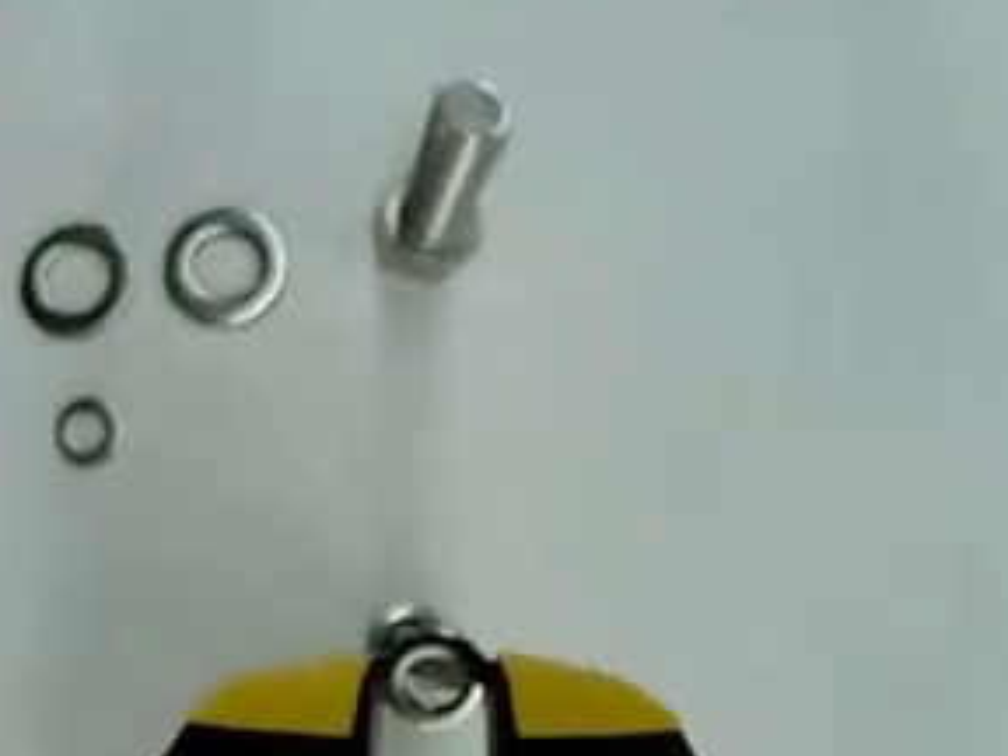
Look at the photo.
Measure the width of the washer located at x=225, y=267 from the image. Roughly 3.6 centimetres.
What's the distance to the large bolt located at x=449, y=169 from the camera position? About 17.3 centimetres.
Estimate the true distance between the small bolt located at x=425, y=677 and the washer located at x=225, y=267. They're about 13.1 centimetres apart.
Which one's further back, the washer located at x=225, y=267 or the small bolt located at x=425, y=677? the washer
